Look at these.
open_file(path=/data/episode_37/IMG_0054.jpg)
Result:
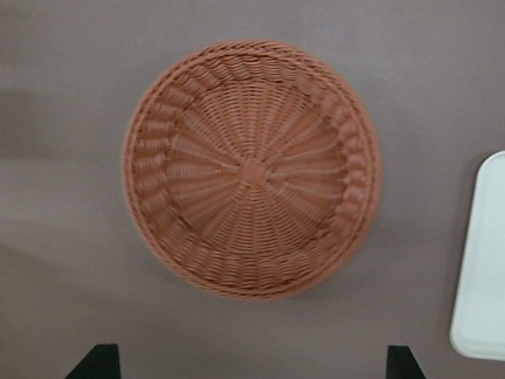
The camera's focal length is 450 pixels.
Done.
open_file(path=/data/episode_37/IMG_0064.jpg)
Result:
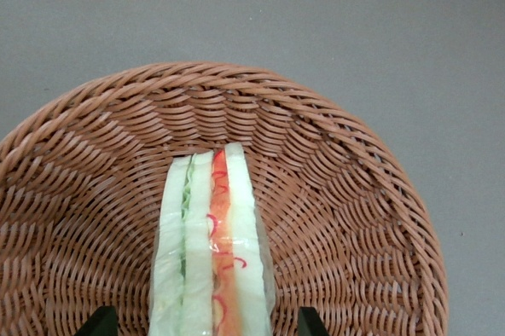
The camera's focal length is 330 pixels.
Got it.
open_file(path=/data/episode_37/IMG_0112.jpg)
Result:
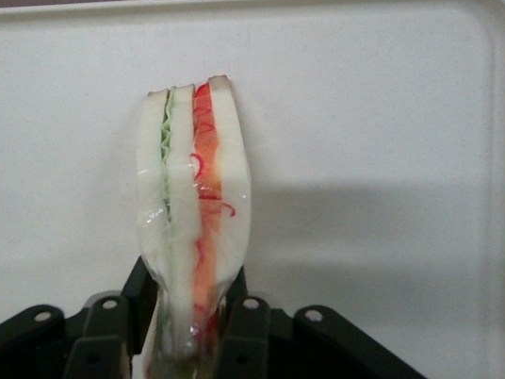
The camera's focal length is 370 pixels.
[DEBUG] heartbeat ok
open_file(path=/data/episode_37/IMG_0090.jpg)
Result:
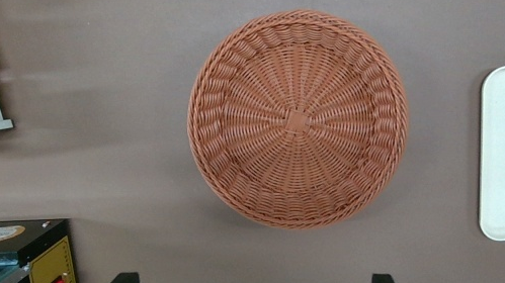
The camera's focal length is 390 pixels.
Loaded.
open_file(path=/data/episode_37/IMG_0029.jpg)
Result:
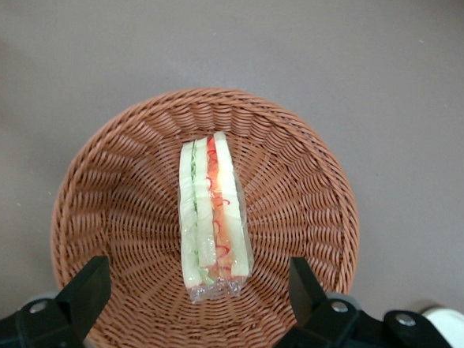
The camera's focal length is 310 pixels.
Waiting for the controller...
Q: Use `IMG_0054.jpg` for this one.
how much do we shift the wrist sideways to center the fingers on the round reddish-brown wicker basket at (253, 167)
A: I'd say 31 mm left.
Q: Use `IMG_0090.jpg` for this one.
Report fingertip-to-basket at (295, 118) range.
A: 414 mm from the fingertips.
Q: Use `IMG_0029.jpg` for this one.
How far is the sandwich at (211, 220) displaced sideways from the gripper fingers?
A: That's 2 mm right.
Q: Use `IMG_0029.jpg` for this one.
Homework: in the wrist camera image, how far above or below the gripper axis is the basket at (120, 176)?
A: Go 12 mm up.
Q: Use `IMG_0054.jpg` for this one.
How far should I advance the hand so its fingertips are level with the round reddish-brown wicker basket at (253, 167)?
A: It's 396 mm.
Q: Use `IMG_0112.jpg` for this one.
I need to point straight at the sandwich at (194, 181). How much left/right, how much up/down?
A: Approximately 3 mm right and 47 mm up.
